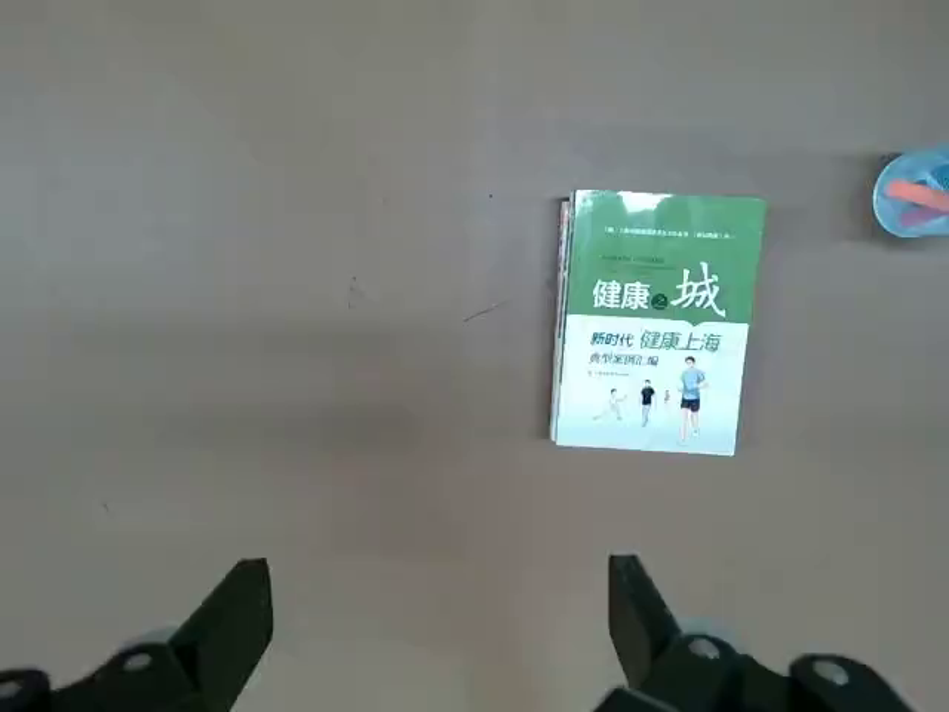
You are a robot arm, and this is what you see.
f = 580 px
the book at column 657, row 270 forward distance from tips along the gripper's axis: 384 millimetres
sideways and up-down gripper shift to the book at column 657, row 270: 173 millimetres right and 91 millimetres up
